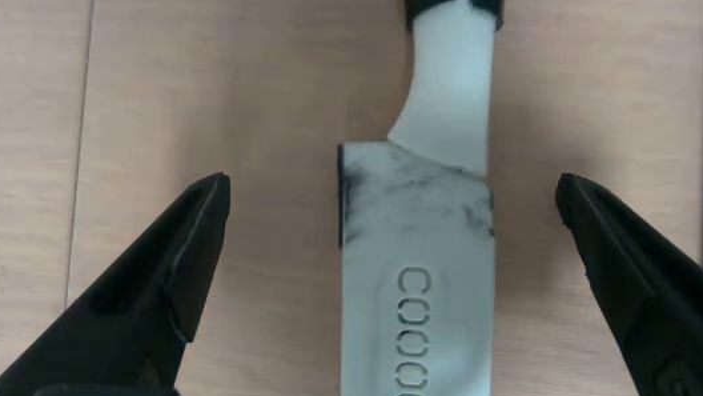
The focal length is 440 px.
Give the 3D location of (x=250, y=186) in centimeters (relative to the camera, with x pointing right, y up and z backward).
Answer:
(-3.6, 0.4, -15.7)

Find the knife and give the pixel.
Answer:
[420,290]

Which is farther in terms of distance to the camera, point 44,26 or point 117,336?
point 44,26

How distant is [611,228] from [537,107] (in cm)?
6.2

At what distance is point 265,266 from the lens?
157 millimetres

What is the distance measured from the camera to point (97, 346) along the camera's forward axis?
73 millimetres

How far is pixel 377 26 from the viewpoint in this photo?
151 mm

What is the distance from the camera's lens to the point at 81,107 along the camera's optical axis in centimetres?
16.0

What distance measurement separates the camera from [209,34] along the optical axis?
156 millimetres

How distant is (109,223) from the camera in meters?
0.161

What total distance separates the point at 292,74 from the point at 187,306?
9.0 cm

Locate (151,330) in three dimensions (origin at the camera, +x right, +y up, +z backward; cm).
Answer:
(-3.7, -2.5, -8.2)

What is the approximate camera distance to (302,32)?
0.503 feet

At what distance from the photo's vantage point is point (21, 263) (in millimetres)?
164

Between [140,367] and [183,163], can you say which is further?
[183,163]

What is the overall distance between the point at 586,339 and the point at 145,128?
172 mm

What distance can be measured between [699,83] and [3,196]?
0.808 ft
